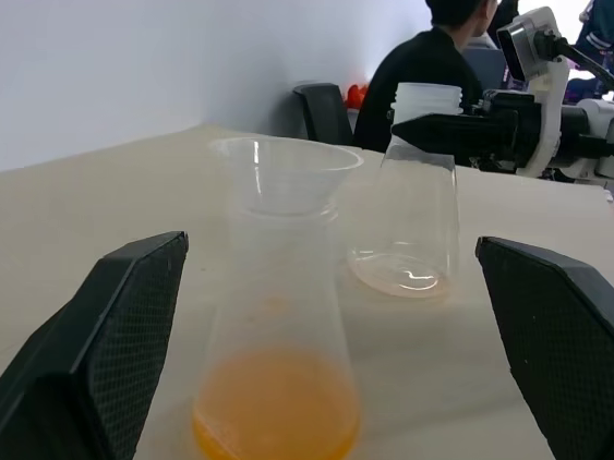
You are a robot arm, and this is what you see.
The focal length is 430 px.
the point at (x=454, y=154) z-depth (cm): 32
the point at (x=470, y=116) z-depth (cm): 31
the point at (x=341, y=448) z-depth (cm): 21
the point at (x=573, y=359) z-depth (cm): 7
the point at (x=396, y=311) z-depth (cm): 33
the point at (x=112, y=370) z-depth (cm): 6
